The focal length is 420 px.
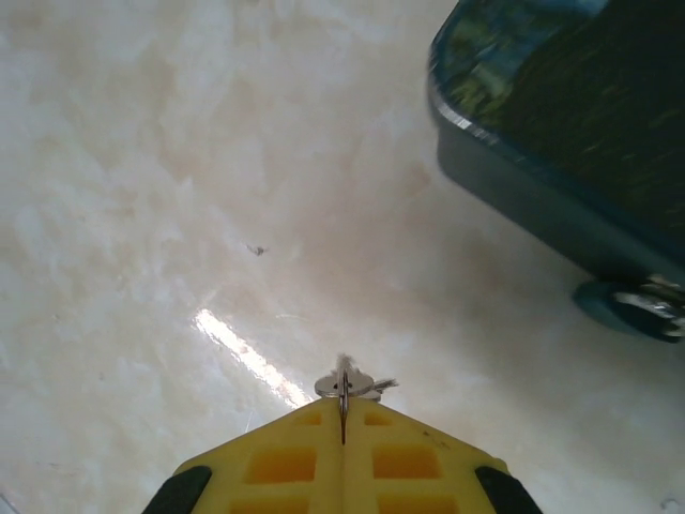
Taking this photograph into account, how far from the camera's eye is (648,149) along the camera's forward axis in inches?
3.19

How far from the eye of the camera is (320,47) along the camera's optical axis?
0.173 m

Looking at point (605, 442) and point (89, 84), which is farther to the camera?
point (89, 84)

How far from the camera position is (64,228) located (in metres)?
0.199

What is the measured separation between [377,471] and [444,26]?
0.090 metres

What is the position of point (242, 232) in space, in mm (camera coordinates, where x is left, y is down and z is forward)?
(43, -12, 179)

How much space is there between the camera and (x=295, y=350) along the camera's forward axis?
0.571 feet

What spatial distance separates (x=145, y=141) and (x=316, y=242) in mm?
93

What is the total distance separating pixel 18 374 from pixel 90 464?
0.057 m

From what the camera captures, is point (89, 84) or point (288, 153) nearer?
point (288, 153)

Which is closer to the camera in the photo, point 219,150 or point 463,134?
point 463,134

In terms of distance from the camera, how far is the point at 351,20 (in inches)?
6.68

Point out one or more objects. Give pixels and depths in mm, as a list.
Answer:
- painted blue tin (557, 129): 85 mm
- counter (139, 193): 190 mm
- key (345, 383): 166 mm
- marbled table (150, 171): 189 mm
- padlock (629, 306): 121 mm

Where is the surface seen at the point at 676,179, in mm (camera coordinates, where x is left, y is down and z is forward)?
(-64, -16, 80)

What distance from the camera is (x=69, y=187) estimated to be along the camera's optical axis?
7.80 inches

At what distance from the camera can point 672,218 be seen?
80 millimetres

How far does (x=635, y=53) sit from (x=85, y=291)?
21.9 centimetres

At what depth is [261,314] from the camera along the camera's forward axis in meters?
0.177
